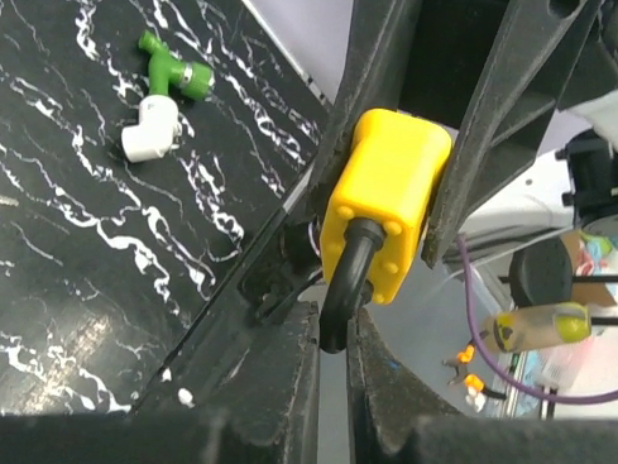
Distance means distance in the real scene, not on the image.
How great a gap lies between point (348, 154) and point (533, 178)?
39.7 cm

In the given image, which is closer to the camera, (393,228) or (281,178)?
(393,228)

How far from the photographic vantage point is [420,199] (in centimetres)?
14.0

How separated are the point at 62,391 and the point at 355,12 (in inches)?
16.55

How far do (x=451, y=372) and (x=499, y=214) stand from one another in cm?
42.1

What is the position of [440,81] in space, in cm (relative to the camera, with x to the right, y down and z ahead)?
(4.9, -5.6, 20.3)

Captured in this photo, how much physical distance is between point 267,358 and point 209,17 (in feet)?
2.199

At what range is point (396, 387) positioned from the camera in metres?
0.086

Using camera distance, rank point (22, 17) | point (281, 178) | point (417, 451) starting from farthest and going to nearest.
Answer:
point (281, 178)
point (22, 17)
point (417, 451)

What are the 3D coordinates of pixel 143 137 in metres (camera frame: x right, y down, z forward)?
(-0.160, -0.092, 0.544)

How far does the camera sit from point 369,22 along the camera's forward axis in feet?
0.538

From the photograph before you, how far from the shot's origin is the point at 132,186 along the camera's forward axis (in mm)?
559

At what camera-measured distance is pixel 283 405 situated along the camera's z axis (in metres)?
0.077

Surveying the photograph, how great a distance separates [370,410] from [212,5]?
0.714 meters

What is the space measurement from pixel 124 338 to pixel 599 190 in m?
0.453

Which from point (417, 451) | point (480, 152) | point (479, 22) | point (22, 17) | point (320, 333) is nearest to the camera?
point (417, 451)

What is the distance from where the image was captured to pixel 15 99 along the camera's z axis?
50.4 centimetres

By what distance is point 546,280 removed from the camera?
1549mm

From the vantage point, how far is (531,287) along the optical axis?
1.497 m

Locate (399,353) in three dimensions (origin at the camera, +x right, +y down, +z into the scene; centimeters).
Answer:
(13.3, 17.6, 78.2)

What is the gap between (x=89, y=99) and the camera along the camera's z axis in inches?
21.79

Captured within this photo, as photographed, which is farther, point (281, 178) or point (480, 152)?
point (281, 178)

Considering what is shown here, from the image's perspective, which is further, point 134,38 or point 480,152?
point 134,38
